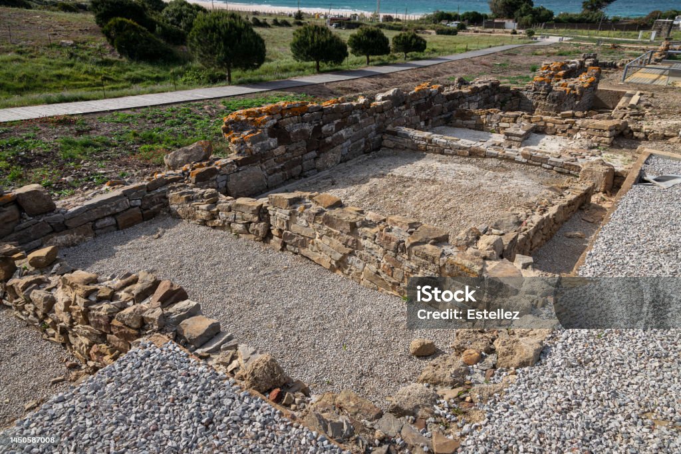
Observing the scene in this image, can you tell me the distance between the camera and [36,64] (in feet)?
78.7

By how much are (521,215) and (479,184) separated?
2470 mm

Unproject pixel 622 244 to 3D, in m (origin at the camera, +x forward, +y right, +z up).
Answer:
(6.93, 4.47, -0.28)

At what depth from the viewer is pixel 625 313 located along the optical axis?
17.7 ft

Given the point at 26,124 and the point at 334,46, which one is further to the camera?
the point at 334,46

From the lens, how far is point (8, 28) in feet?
97.0

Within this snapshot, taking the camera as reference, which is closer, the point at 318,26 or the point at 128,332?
the point at 128,332

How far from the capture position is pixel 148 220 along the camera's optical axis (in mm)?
9719

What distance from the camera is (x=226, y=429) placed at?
3.90 meters

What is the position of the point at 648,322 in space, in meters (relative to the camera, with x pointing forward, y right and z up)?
(5.18, 3.64, -1.13)

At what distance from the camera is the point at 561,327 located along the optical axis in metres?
5.25

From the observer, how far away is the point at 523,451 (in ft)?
12.5

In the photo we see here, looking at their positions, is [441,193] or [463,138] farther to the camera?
[463,138]

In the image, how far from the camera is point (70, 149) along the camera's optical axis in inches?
488

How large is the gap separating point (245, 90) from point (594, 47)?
37.9m

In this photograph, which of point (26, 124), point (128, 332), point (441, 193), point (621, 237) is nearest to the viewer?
point (128, 332)

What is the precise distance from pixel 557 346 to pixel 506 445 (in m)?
1.54

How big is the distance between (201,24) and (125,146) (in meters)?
13.1

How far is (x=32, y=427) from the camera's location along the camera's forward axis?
13.3 feet

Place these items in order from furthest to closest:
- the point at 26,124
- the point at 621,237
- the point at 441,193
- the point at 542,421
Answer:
the point at 26,124 → the point at 441,193 → the point at 621,237 → the point at 542,421

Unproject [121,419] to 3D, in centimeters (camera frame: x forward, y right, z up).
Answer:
(407, -203, -178)

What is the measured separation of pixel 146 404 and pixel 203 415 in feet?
1.98

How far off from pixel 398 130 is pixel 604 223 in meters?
7.92
